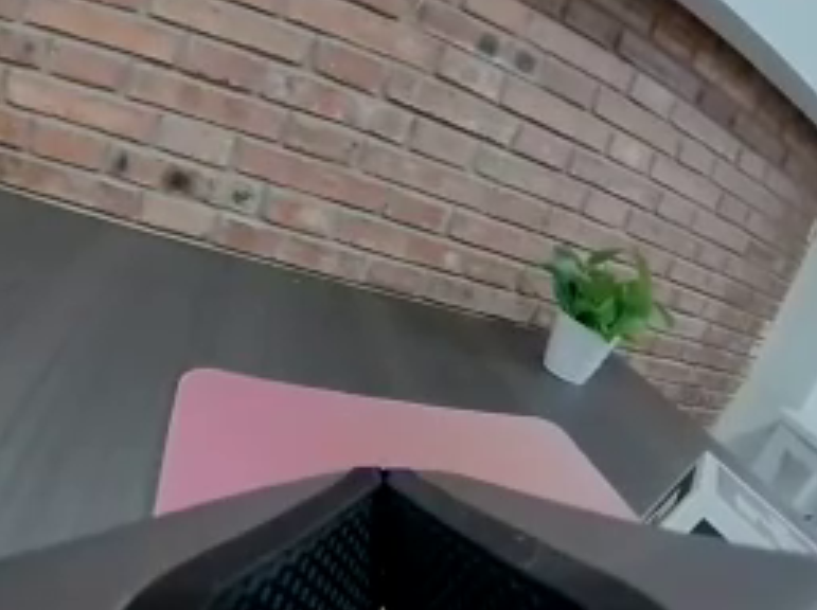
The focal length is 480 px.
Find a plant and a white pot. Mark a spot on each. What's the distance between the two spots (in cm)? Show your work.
Plant: at (602, 293), depth ≈ 71.0 cm
White pot: at (573, 357), depth ≈ 71.1 cm
Difference in the image plane ≈ 11.0 cm
Depth difference = 71.1 − 71.0 = 0.1 cm
Total distance = √(difference in the image plane² + depth difference²) = √(11.0² + 0.1²) = 11.0 cm
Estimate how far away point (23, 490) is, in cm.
23.3
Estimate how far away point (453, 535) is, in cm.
8.0
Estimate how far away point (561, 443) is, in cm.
52.2
